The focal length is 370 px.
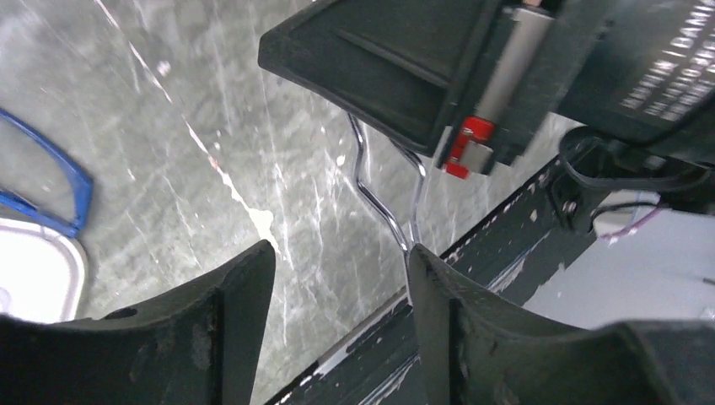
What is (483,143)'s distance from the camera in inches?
4.23

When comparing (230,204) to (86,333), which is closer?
(86,333)

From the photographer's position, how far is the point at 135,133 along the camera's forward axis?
241 millimetres

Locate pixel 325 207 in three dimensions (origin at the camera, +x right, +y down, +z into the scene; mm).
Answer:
(-26, 3, 302)

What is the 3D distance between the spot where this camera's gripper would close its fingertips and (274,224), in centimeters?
14.9

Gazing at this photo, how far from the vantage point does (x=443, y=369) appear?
0.092m

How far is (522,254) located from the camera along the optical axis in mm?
401

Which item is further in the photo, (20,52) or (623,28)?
(20,52)

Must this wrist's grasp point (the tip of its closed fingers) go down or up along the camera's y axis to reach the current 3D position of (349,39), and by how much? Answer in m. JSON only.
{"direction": "up", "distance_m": 0.076}

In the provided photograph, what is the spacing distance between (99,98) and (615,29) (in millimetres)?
270

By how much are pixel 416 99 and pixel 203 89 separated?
0.187 meters

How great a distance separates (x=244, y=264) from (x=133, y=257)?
0.605 feet

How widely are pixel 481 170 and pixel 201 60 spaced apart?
22.1cm

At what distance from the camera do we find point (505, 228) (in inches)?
15.30

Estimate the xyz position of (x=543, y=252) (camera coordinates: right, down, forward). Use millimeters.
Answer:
(213, 55, 414)

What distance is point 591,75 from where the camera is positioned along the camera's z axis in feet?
0.320

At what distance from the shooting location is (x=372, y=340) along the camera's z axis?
13.28 inches

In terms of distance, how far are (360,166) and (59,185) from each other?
0.209 meters

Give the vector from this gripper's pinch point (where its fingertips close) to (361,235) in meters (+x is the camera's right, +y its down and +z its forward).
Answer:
(0.010, 0.010, 0.170)

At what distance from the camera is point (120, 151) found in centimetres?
23.8

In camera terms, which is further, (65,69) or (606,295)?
(606,295)

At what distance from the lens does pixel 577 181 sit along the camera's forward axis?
416 mm

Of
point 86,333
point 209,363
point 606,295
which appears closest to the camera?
point 86,333

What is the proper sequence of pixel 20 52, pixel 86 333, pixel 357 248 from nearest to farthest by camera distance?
pixel 86 333, pixel 20 52, pixel 357 248

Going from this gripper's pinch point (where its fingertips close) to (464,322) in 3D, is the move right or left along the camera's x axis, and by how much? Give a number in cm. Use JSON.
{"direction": "right", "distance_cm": 2.9}

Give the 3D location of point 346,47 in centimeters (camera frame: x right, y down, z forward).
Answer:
(-0.3, -5.6, 13.0)

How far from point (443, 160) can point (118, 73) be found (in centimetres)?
22.7
